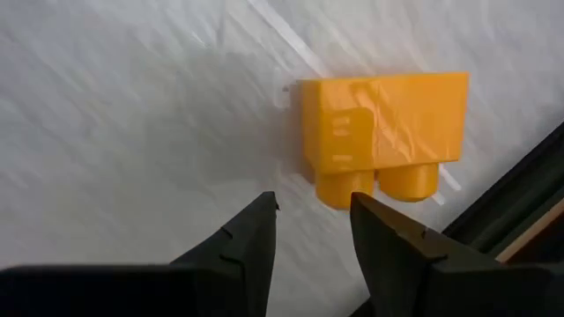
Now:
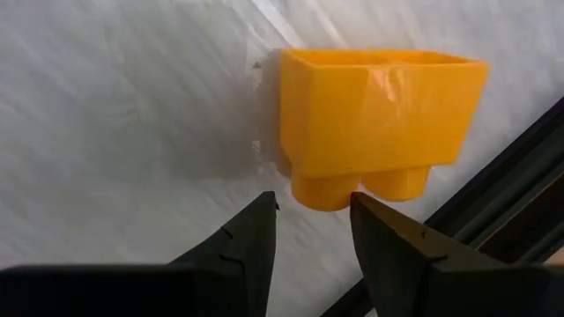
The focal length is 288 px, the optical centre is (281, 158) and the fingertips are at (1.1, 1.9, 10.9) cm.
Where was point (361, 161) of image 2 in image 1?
[369, 158]
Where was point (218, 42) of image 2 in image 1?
[256, 72]
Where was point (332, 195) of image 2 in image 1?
[347, 192]
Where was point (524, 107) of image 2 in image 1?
[533, 119]
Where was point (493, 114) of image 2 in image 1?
[503, 128]
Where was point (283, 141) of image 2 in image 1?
[306, 150]
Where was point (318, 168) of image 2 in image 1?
[330, 164]
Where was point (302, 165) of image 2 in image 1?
[319, 166]
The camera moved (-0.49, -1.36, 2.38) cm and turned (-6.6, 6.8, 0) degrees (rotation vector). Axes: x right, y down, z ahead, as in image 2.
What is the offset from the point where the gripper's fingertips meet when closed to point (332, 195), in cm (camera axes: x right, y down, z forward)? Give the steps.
In image 1: (347, 192)
Lens distortion: small
Without the rotation = (347, 192) rotated by (6.6, -6.8, 0) degrees = (311, 158)
Disparity in y = 158 - 195 = -37 px
Pixels from centre = 158 - 158 = 0 px
Depth = (focal length * move down - pixels from centre * move ahead) / disparity = (288 * (-1.36) - 0 * 2.38) / (-37) = (-391.68 - 0) / (-37) = -391.68 / (-37) = 10.6 cm
Right of the camera = (x - centre x) * depth / focal length = (332 - 281) * 10.6 / 288 = 1.9 cm
Down from the camera = (y - centre y) * depth / focal length = (195 - 158) * 10.6 / 288 = 1.4 cm
From the fingertips = (right, down, depth) - fingertips = (1.9, 1.4, 10.6) - (1.1, 1.9, 10.9) = (0.8, -0.5, -0.3) cm
If I closed now, would that point be between the fingertips? yes
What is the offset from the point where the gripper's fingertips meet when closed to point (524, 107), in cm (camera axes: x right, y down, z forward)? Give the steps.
In image 1: (533, 119)
Lens distortion: small
Without the rotation = (533, 119) rotated by (6.6, -6.8, 0) degrees = (483, 90)
Disparity in x = 483 - 524 = -41 px
Pixels from centre = 483 - 281 = 202 px
Depth = (focal length * move right - pixels from centre * move ahead) / disparity = (288 * (-0.49) - 202 * 2.38) / (-41) = (-141.12 - 480.76) / (-41) = -621.88 / (-41) = 15.2 cm
Right of the camera ≈ 13.0 cm
Down from the camera ≈ -2.7 cm
From the fingertips = (right, down, depth) - fingertips = (13.0, -2.7, 15.2) - (1.1, 1.9, 10.9) = (11.9, -4.6, 4.3) cm
If I closed now, would that point be between the fingertips? no
